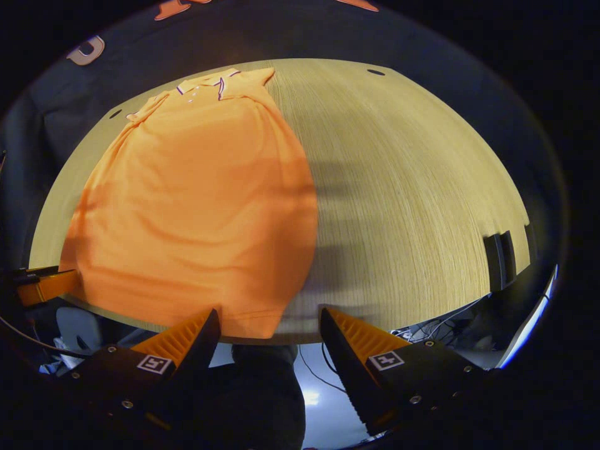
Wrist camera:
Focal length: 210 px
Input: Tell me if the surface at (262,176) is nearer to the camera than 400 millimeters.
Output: yes
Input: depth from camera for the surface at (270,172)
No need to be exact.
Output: ~189 millimeters
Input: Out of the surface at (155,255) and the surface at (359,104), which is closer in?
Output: the surface at (155,255)
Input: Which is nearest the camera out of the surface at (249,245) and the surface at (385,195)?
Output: the surface at (249,245)
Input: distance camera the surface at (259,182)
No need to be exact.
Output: ~184 millimeters
